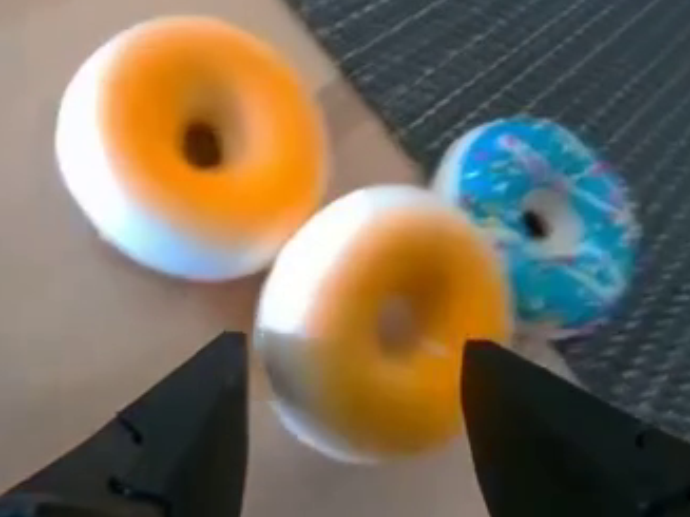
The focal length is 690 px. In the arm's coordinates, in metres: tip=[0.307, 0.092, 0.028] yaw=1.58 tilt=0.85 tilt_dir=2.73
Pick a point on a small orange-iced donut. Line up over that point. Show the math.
Small orange-iced donut: pixel (385, 342)
Going straight down, the gripper lands at: (366, 366)
Offset right in the image ≈ 0.004 m
Offset up in the image ≈ 0.005 m
Image right, in the arm's axes = (cos(yaw), sin(yaw)) = (cos(1.58), sin(1.58)) = (-0.009, 1.000)
Image up, in the arm's axes = (-sin(yaw), cos(yaw)) = (-1.000, -0.009)
Move = offset right · image right + offset up · image up = 0.004 · (-0.009, 1.000) + 0.005 · (-1.000, -0.009) = (-0.005, 0.004) m
New position = tip + move = (0.307, 0.092) + (-0.005, 0.004) = (0.302, 0.096) m
Distance to move = √((-0.005)² + 0.004²) = 0.006 m
Lined up already (within 0.02 m)? 0.006 < 0.02, so yes
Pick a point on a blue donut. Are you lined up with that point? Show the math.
Blue donut: pixel (534, 241)
Going straight down, the gripper lands at: (366, 366)
Offset right in the image ≈ 0.054 m
Offset up in the image ≈ 0.038 m
Image right, in the arm's axes = (cos(yaw), sin(yaw)) = (cos(1.58), sin(1.58)) = (-0.009, 1.000)
Image up, in the arm's axes = (-sin(yaw), cos(yaw)) = (-1.000, -0.009)
Move = offset right · image right + offset up · image up = 0.054 · (-0.009, 1.000) + 0.038 · (-1.000, -0.009) = (-0.038, 0.054) m
New position = tip + move = (0.307, 0.092) + (-0.038, 0.054) = (0.269, 0.146) m
Distance to move = √((-0.038)² + 0.054²) = 0.066 m
Lined up (within 0.02 m)? 0.066 ≥ 0.02, so no
